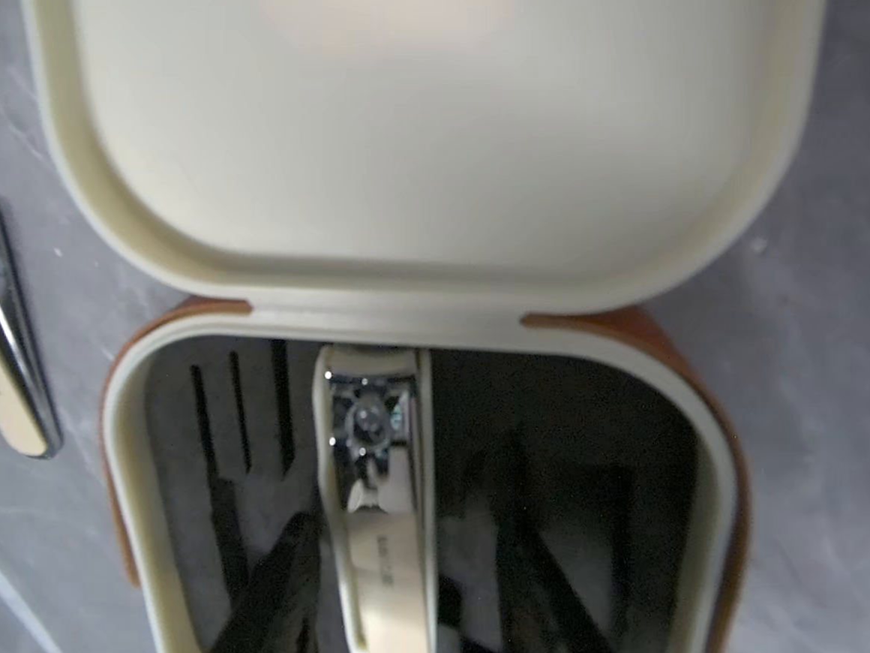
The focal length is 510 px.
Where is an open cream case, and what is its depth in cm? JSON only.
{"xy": [429, 48], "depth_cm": 7.9}
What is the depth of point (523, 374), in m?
0.086
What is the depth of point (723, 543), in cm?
8.7
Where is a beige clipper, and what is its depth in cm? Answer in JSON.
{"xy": [391, 593], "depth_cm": 9.8}
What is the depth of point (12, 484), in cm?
13.0
